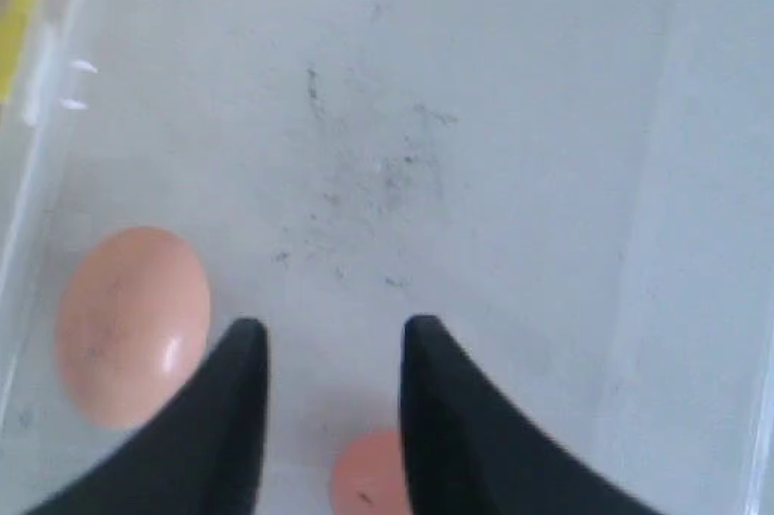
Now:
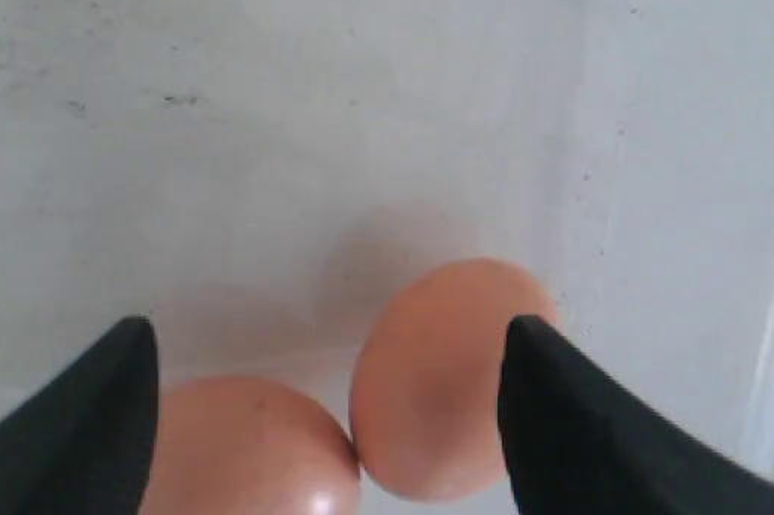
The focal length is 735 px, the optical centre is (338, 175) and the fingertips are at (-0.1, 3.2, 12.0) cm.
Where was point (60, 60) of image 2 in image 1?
[341, 246]
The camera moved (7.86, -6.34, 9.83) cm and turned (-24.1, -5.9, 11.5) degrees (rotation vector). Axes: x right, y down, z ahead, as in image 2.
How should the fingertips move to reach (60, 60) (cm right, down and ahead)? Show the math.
Match in image 1: (341, 246)
Lens distortion: small
Without the rotation = (341, 246) rotated by (24.1, 5.9, -11.5) degrees = (402, -81)
Shift in x = 402 − 60 = 342 px
Pixels from centre = 402 − 338 = 64 px
Depth = (focal length × move right − pixels from centre × move ahead) ÷ shift = (735 × 7.86 − 64 × 9.83) ÷ 342 = (5777.1 − 629.12) ÷ 342 = 5147.98 ÷ 342 = 15.1 cm
Right of the camera = (x − centre x) × depth ÷ focal length = (60 − 338) × 15.1 ÷ 735 = -5.7 cm
Down from the camera = (y − centre y) × depth ÷ focal length = (60 − 175) × 15.1 ÷ 735 = -2.4 cm
From the fingertips = (right, down, depth) − fingertips = (-5.7, -2.4, 15.1) − (-0.1, 3.2, 12.0) = (-5.6, -5.6, 3.1) cm
Between the fingers? no
